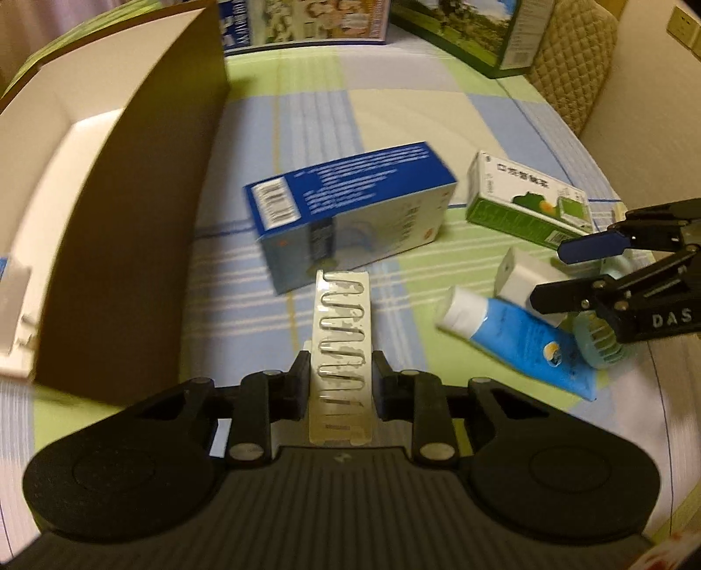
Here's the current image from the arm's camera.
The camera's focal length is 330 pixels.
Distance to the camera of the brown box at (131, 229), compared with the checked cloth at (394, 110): closer.
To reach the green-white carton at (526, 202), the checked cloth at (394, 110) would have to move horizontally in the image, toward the right.
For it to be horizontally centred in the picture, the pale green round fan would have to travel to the left.
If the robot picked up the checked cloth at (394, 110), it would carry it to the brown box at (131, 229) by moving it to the left in the frame.
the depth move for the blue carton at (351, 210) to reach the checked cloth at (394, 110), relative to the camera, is farther
